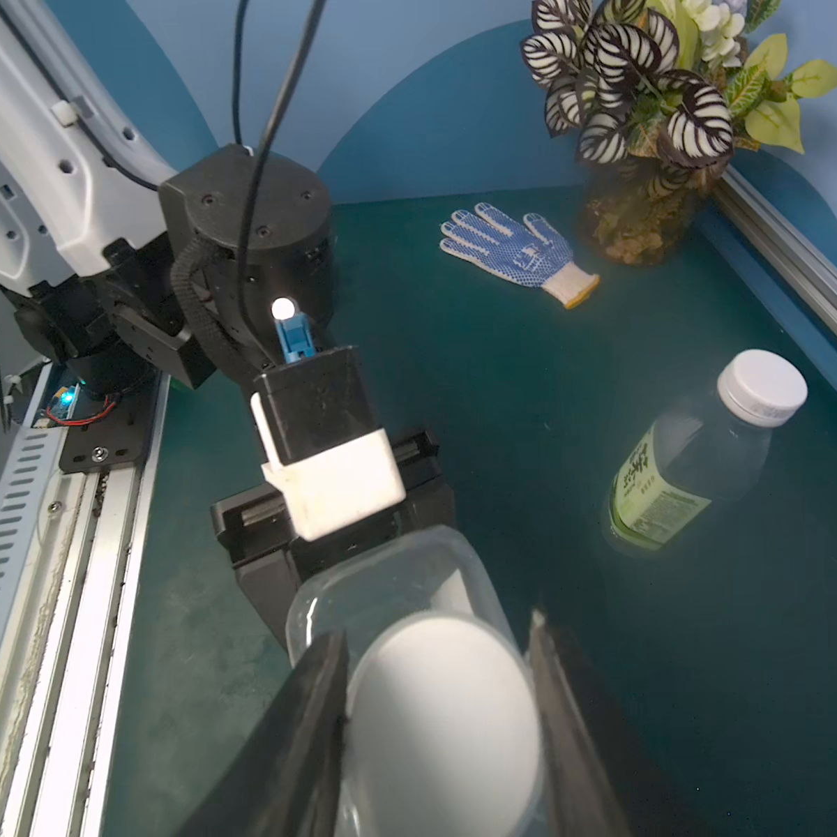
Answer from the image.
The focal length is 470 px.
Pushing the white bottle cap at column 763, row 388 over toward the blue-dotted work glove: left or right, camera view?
Left

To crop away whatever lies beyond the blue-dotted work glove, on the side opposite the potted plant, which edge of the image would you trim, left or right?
Left

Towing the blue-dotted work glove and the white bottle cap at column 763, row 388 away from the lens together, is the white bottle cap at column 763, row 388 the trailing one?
Yes

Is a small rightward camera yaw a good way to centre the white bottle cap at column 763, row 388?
Yes

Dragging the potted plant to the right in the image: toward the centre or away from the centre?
Away from the centre

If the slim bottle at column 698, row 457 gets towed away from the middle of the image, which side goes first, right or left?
Right

